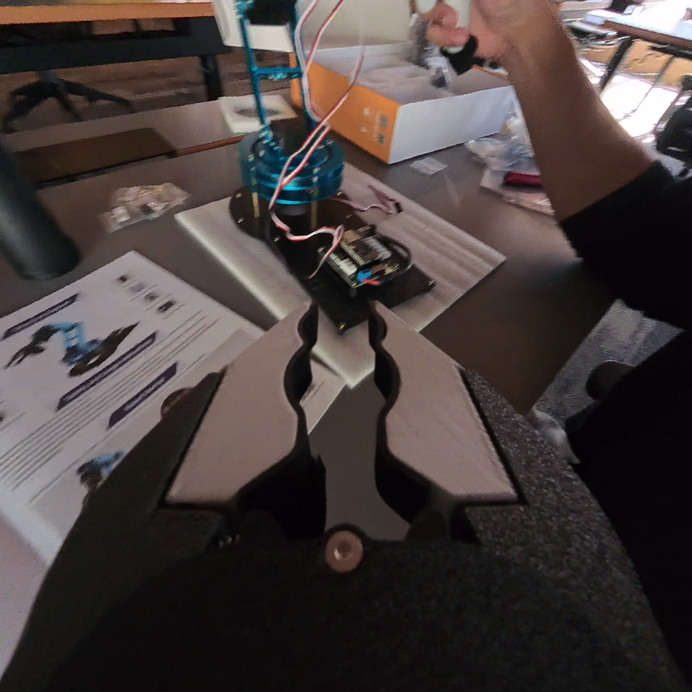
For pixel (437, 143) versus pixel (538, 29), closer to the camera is pixel (538, 29).
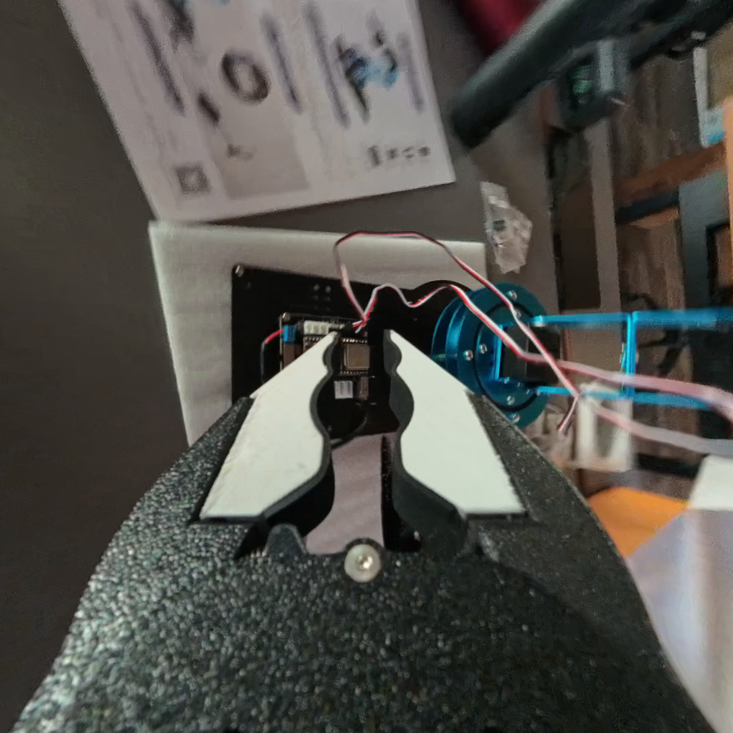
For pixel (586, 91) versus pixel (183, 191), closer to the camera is pixel (183, 191).
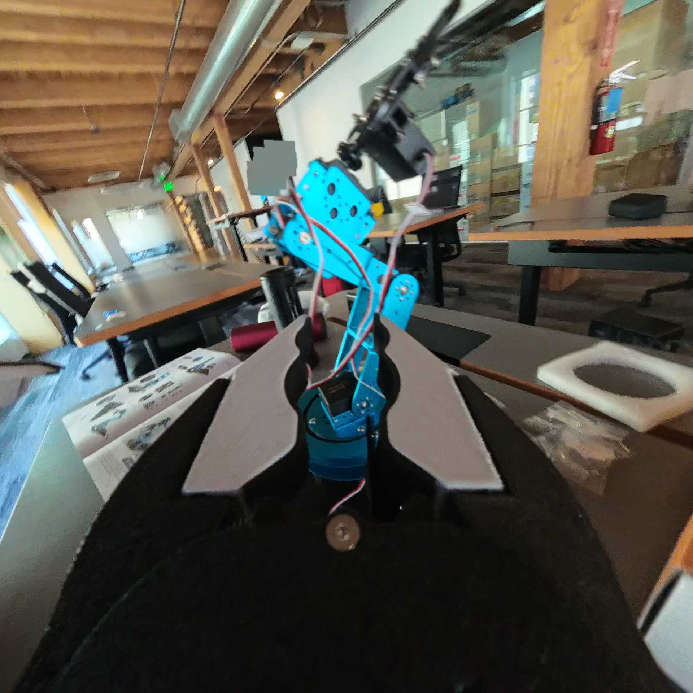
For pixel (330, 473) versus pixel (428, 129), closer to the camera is pixel (330, 473).
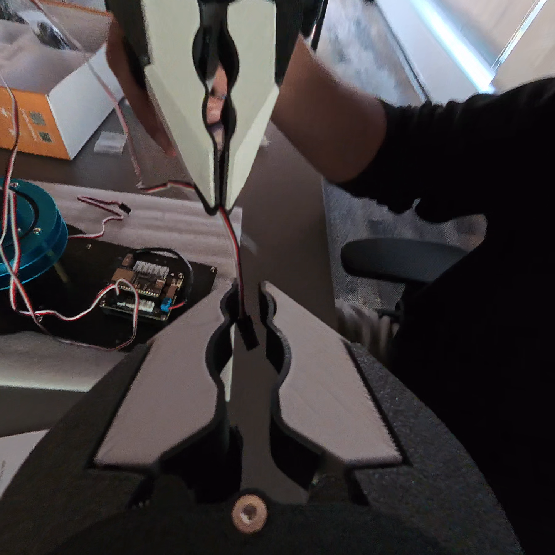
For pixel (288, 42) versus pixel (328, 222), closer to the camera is pixel (288, 42).
